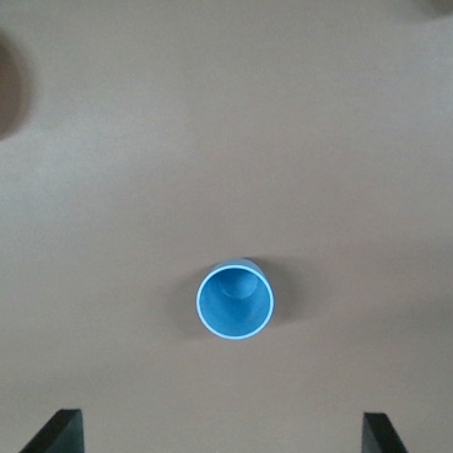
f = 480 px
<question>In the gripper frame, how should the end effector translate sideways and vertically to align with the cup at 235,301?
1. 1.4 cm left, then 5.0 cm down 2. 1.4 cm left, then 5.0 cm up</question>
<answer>1</answer>
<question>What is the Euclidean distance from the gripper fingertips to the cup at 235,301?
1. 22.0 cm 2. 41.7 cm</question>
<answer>2</answer>
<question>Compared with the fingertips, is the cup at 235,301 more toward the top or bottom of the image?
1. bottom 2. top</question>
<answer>2</answer>
